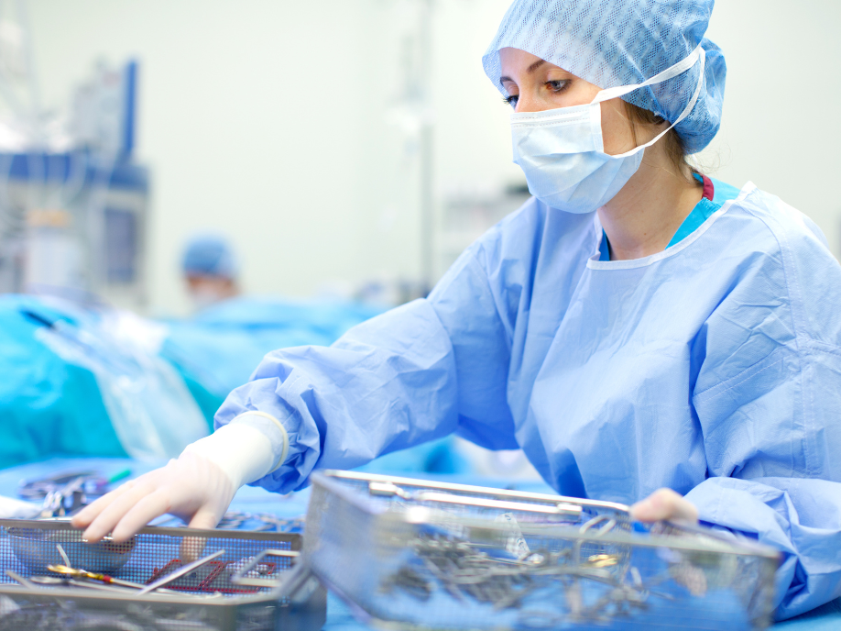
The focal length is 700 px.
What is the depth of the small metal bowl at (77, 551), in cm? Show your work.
Endpoints: (9, 540), (134, 546)
Real size ≈ 12.3 cm
Size in the image = √((134 - 9)² + (546 - 540)²) = 125 px
Distance from the camera = focal length · real size / size in the image = 700 · 12.3 / 125 = 68.9 cm
